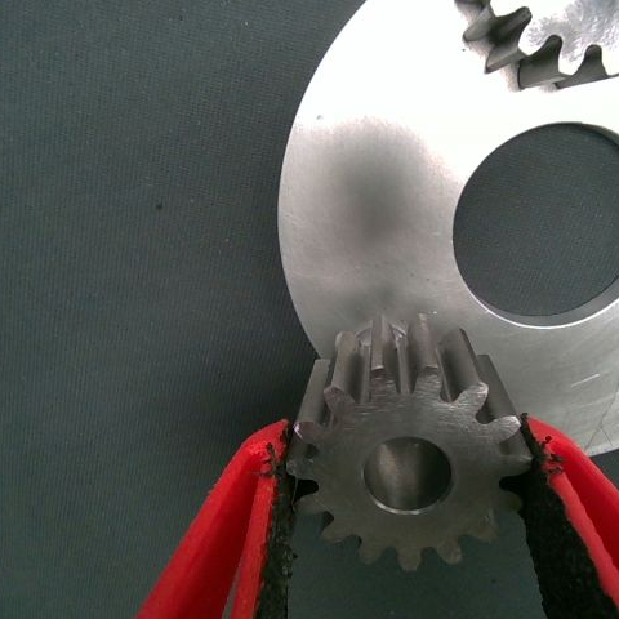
Input: Is the steel planetary gear's width under 2 centimeters? Format: JSON
Output: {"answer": false}
Input: What's the length of the vector from the steel planetary gear to the shiny carrier disc? [centimetres] Format: JSON
Output: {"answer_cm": 7.3}
Input: Which is the more faraway one, the steel planetary gear or the shiny carrier disc? Format: JSON
Output: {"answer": "shiny carrier disc"}
